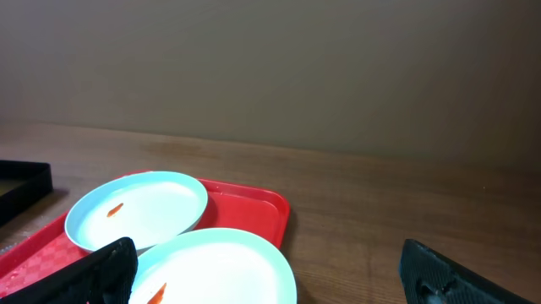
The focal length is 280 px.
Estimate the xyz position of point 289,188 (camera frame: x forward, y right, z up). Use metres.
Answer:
(0.475, 0.037, -0.065)

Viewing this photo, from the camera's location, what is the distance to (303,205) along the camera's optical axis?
43.2 cm

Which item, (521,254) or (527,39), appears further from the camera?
(527,39)

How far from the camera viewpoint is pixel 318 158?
0.586 metres

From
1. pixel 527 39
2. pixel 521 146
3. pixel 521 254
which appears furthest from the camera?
pixel 521 146

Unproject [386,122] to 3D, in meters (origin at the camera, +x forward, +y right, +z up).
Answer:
(0.575, 0.250, 0.061)

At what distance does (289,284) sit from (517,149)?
1.882 ft

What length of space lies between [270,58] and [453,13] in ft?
1.108

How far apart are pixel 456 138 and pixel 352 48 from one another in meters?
0.286

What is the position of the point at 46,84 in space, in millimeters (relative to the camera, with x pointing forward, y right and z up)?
(687, -560, 170)

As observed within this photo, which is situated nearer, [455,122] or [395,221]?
[395,221]

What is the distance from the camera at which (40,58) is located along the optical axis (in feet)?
2.156

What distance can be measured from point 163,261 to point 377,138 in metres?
0.480

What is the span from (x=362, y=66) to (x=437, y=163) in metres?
0.262

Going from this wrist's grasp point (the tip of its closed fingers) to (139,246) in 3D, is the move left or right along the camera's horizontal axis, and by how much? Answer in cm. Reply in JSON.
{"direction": "left", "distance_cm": 15.8}

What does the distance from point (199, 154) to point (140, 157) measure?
0.119 metres

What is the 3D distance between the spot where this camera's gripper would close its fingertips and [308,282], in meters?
0.240

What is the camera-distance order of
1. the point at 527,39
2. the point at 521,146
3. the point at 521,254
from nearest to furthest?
the point at 521,254 → the point at 527,39 → the point at 521,146

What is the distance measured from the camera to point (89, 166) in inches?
20.77

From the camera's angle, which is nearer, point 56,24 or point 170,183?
point 170,183

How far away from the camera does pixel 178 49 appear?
1.936 ft

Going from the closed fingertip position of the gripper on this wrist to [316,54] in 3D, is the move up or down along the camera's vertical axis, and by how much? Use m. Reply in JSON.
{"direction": "up", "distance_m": 0.227}

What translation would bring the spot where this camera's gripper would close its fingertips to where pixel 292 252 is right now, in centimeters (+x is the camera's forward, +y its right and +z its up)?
(24.6, 3.1, -9.2)

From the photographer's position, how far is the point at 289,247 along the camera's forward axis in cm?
34.8

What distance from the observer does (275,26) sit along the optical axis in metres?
0.537

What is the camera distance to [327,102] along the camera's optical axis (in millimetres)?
581

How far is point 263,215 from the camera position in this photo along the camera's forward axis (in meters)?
0.398
